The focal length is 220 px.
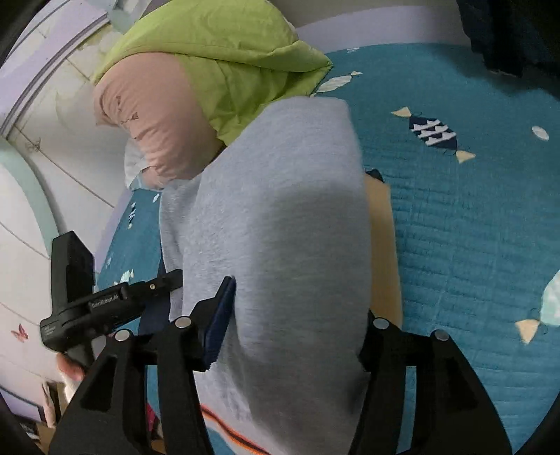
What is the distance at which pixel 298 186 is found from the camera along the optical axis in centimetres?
11.0

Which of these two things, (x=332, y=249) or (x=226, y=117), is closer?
(x=332, y=249)

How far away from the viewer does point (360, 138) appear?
13.75 inches

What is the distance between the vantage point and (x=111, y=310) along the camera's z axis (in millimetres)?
131

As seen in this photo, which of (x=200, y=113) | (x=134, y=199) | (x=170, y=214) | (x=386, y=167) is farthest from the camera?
(x=134, y=199)

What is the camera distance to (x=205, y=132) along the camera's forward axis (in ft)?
1.417

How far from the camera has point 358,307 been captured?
0.287 ft

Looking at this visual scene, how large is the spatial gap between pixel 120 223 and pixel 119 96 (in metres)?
0.672

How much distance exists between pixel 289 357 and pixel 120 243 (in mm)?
928

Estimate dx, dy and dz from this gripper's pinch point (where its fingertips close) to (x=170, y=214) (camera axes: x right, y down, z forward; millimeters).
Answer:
(-127, -50, 94)

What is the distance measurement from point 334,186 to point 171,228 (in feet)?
0.624

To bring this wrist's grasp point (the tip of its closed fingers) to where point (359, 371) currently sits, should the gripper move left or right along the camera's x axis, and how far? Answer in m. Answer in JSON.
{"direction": "right", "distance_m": 0.035}

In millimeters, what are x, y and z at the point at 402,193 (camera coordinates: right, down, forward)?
(173, -46, 266)

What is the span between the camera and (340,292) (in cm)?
9.0

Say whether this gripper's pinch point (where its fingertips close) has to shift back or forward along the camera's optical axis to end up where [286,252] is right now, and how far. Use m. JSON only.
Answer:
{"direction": "back", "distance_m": 0.029}

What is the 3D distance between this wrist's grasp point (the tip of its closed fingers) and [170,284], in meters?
0.141

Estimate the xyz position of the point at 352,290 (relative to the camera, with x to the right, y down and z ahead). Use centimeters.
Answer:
(3.3, 2.9, 9.1)

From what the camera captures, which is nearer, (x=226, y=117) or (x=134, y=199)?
(x=226, y=117)

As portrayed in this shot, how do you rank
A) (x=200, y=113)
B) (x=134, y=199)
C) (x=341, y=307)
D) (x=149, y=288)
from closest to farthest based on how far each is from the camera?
(x=341, y=307) → (x=149, y=288) → (x=200, y=113) → (x=134, y=199)

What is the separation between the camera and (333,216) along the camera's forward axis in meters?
0.102

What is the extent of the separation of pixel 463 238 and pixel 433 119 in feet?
0.745

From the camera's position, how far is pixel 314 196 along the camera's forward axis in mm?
106

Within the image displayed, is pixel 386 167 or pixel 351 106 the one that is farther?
pixel 351 106

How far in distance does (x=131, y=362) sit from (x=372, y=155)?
1.238 feet

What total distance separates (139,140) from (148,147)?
0.033 meters

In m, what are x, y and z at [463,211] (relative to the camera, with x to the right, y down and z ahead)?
(0.240, -0.019, 0.205)

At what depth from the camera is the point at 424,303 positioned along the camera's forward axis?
7.69 inches
